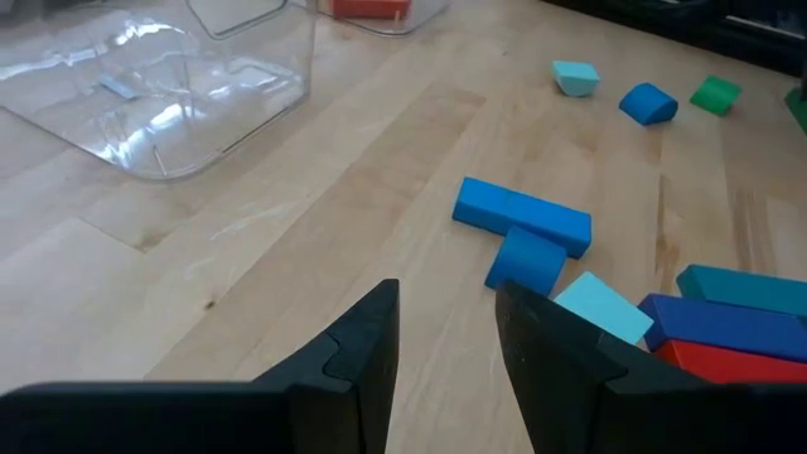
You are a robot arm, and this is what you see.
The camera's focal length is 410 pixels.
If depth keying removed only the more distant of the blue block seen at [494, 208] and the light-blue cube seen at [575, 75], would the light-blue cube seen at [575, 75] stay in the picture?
no

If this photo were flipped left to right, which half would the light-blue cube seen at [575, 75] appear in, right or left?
left

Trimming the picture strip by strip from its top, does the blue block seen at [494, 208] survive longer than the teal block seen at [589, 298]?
no

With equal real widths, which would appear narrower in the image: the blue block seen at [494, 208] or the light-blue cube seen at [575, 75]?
the light-blue cube

